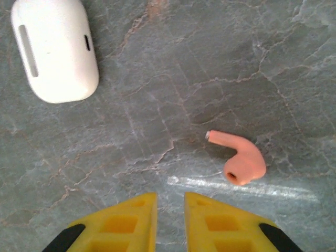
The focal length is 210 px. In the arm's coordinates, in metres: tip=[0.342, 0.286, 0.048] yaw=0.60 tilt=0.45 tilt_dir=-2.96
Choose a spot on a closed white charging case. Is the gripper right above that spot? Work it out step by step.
Closed white charging case: at (55, 50)
Spot straight below the gripper: (190, 172)
Error right in the image: about -0.069 m
Error up in the image: about 0.068 m
Image right, in the arm's axes = (cos(yaw), sin(yaw)) = (cos(0.60), sin(0.60)) = (0.825, 0.565)
Image up, in the arm's axes = (-sin(yaw), cos(yaw)) = (-0.565, 0.825)
Move = error right * image right + error up * image up = -0.069 * (0.825, 0.565) + 0.068 * (-0.565, 0.825) = (-0.095, 0.017) m
Target = tip + move = (0.342, 0.286) + (-0.095, 0.017) = (0.247, 0.303) m
Length of the move = sqrt((-0.095)^2 + 0.017^2) = 0.097 m
Lined up (within 0.02 m)? 0.097 >= 0.02, so no
